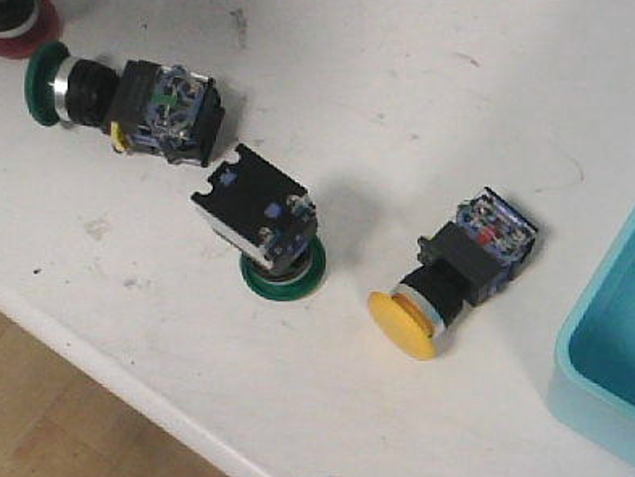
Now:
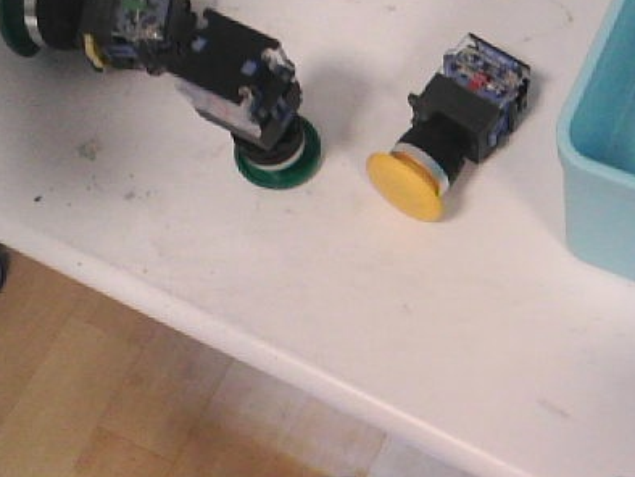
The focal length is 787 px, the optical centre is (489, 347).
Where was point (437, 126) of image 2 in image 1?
[440, 273]
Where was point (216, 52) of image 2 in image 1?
[243, 190]
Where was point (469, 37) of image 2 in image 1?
[485, 190]
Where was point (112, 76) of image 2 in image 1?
[130, 158]
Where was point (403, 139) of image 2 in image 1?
[406, 280]
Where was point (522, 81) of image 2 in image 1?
[529, 241]
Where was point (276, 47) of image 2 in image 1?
[302, 194]
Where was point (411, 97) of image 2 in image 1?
[421, 239]
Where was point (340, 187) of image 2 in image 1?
[338, 308]
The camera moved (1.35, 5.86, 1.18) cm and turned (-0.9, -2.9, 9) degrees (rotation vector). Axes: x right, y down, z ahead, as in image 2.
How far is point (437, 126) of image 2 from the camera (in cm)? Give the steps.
Match in image 1: (440, 273)
Lens distortion: small
Without the rotation = (440, 273) rotated by (0.9, 2.9, -9) degrees = (468, 266)
Parallax in y = 266 - 126 = 140 px
Pixels from centre = 266 - 347 = -81 px
Depth = (focal length × move down - pixels from centre × move ahead) / parallax = (787 × 5.86 - (-81) × 1.18) / 140 = (4611.82 - (-95.58)) / 140 = 4707.4 / 140 = 33.6 cm
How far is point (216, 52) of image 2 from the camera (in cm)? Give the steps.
Match in image 1: (243, 190)
Lens distortion: small
Without the rotation = (243, 190) rotated by (0.9, 2.9, -9) degrees = (263, 217)
Parallax in y = 217 - 52 = 165 px
Pixels from centre = 217 - 347 = -130 px
Depth = (focal length × move down - pixels from centre × move ahead) / parallax = (787 × 5.86 - (-130) × 1.18) / 165 = (4611.82 - (-153.4)) / 165 = 4765.22 / 165 = 28.9 cm
